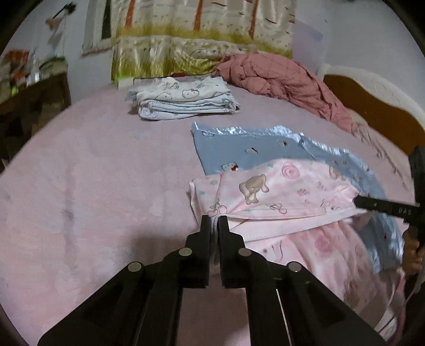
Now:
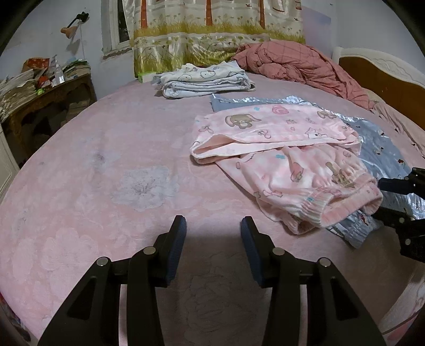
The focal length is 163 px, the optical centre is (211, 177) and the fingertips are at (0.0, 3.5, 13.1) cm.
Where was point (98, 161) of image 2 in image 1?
[67, 224]
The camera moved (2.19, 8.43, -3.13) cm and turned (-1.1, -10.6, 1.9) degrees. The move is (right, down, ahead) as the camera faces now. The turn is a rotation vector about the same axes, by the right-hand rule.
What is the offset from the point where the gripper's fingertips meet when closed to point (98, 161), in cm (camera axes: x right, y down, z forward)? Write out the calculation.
Same point in image 1: (67, 224)
Lens distortion: too large to triangulate
Estimated depth ≈ 20.9 cm
Right of the camera ≈ -17.6 cm
Down from the camera ≈ -2.5 cm
From the fingertips = (right, down, depth) - fingertips = (-17.6, -2.5, 20.9) - (0.0, 3.5, 13.1) = (-17.6, -6.0, 7.8) cm
Between the fingers? no
